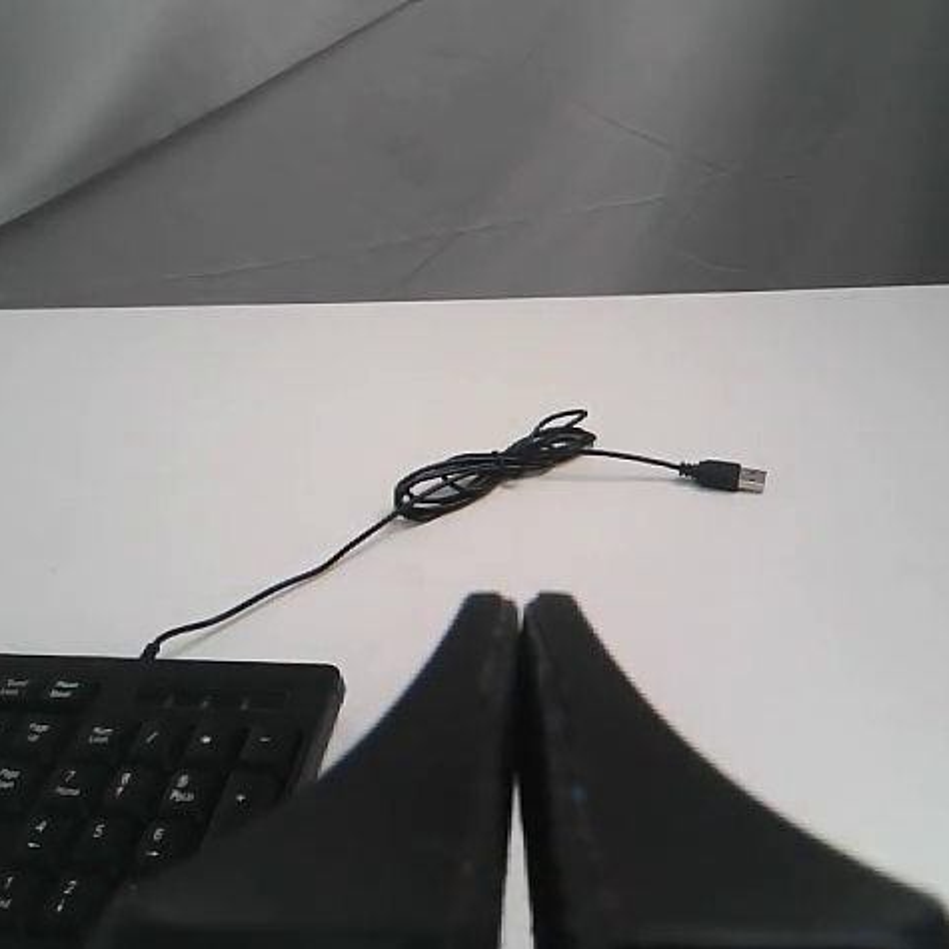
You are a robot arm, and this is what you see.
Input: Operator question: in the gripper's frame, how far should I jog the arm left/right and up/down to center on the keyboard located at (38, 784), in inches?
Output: Left: 5.9 in, down: 5.6 in.
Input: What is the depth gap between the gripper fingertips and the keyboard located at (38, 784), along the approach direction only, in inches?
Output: About 6.4 in.
